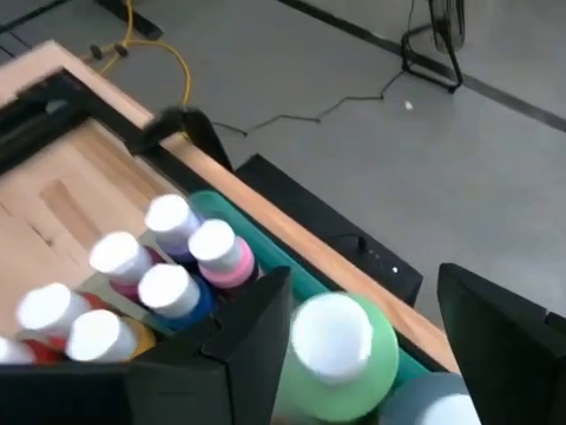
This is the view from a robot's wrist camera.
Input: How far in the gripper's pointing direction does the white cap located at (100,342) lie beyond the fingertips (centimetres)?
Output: 6 centimetres
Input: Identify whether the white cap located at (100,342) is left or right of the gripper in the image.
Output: left
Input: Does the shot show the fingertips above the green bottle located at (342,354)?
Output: yes
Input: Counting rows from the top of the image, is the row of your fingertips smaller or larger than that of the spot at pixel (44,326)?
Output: smaller
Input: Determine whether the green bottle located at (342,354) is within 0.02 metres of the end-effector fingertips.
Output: no
